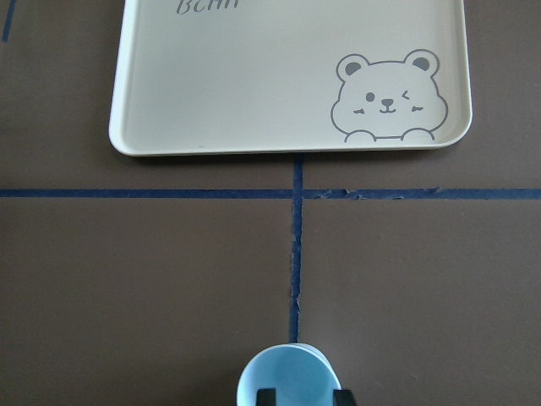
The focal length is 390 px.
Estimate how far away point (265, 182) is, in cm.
40.5
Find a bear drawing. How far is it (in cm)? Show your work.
Pixel: (390, 99)
Edges: (338, 96), (440, 94)
Size in the image = sqrt((440 - 338)**2 + (96 - 94)**2) = 102 px
True size ~ 9.9 cm
Distance from the camera = focal length * true size / size in the image = 390 * 9.9 / 102 = 37.9 cm
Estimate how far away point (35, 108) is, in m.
0.480
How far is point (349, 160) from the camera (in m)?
0.392
